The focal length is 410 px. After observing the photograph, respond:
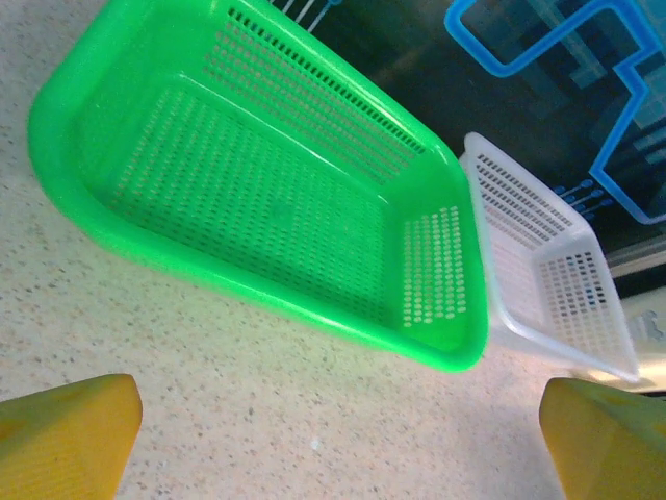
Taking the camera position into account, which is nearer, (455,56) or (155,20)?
(155,20)

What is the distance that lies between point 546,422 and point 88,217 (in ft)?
0.683

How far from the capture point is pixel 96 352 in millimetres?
258

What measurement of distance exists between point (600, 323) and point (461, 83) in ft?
1.339

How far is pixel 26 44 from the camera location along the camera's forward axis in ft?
1.004

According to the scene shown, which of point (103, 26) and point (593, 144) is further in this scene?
point (593, 144)

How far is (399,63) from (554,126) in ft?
0.844

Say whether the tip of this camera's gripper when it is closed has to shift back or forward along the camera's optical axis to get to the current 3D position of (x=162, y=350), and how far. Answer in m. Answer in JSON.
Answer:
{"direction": "forward", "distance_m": 0.191}

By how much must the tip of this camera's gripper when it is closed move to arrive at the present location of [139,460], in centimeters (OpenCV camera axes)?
(-12.2, 9.8, 15.7)

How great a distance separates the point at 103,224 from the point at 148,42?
0.620 feet

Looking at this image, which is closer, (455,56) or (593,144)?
(455,56)

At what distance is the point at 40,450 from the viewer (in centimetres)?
6.5

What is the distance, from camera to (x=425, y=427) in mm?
411

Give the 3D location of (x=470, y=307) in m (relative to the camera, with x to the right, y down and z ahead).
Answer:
(0.129, 0.055, 0.379)

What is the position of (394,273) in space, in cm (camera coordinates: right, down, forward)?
(7.0, 2.7, 45.6)

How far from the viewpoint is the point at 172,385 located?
0.914ft

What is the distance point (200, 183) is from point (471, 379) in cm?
38.1

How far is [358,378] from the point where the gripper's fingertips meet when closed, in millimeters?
303

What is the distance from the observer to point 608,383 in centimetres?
64.4

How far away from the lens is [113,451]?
85 millimetres

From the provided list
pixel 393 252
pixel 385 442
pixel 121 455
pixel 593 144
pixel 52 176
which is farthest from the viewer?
pixel 593 144

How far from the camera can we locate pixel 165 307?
0.973 ft

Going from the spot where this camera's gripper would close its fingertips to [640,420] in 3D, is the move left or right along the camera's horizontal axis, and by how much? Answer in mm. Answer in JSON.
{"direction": "right", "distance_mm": 52}

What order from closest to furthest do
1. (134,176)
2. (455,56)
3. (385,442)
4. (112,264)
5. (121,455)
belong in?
1. (121,455)
2. (112,264)
3. (134,176)
4. (385,442)
5. (455,56)

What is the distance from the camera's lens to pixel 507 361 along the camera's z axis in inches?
21.61

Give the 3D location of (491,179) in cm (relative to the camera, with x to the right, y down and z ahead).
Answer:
(22.5, -9.9, 57.2)

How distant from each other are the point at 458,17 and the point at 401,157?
18.2 centimetres
